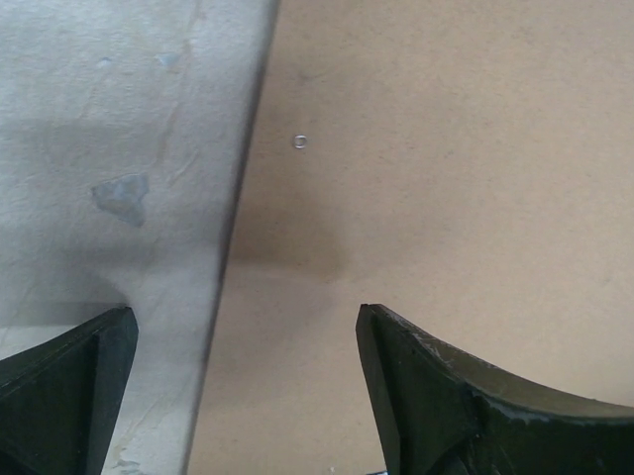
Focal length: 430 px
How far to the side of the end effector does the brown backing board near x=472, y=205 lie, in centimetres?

Right: 8.5cm

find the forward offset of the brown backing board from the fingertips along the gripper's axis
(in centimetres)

3.8cm

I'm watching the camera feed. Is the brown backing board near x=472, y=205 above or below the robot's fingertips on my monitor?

Above

